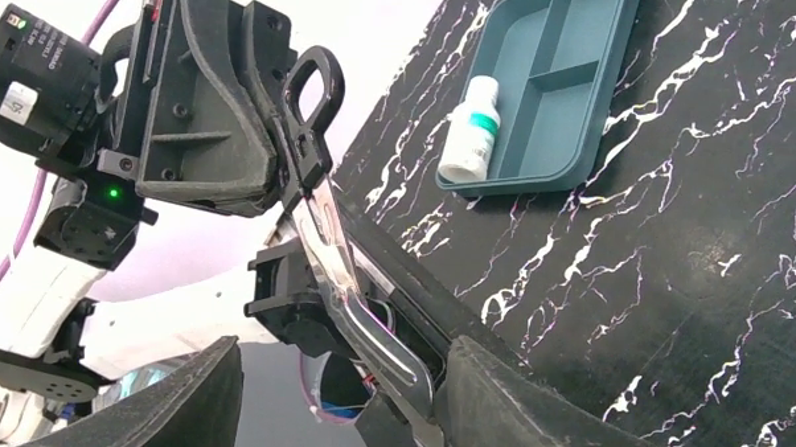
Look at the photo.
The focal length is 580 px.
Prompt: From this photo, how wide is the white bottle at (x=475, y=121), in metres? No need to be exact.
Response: Just about 0.04 metres.

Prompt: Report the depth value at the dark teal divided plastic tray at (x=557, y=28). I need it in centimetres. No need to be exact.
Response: The camera is 54 centimetres from the dark teal divided plastic tray at (x=557, y=28).

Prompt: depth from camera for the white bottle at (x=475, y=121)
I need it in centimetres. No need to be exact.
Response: Around 53 centimetres.

